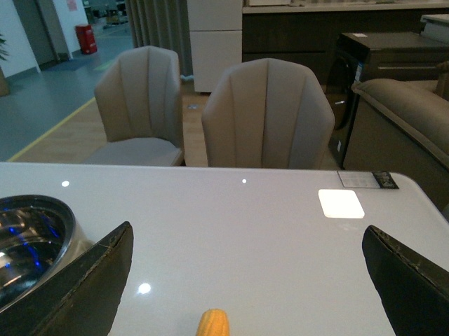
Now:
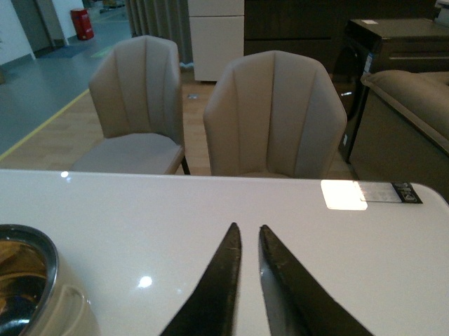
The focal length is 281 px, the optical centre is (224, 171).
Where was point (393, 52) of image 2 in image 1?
[381, 62]
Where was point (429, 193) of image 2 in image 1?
[406, 180]
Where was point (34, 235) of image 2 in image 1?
[53, 203]
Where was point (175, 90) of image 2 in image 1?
[175, 96]
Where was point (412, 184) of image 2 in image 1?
[390, 173]
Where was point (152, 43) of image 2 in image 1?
[154, 53]
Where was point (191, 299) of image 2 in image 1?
on the gripper
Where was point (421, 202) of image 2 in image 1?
[397, 188]
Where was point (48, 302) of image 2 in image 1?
[68, 249]
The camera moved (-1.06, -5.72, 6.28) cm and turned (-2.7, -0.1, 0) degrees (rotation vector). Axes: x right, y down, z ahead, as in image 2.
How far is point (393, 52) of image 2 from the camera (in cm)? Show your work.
In image 1: (381, 62)
Lens distortion: small
Corrected for the turn = (381, 62) rotated by (2.7, 0.1, 0) degrees = (385, 46)
Parallax in x = 385 - 393 = -8 px, too small to triangulate
Estimated depth ≈ 158.0 cm
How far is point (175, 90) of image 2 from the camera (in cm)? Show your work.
In image 1: (175, 96)
Lens distortion: small
Corrected for the turn = (175, 96) rotated by (2.7, 0.1, 0) degrees = (175, 82)
Parallax in y = 82 - 90 = -8 px, too small to triangulate
Estimated depth ≈ 122.3 cm
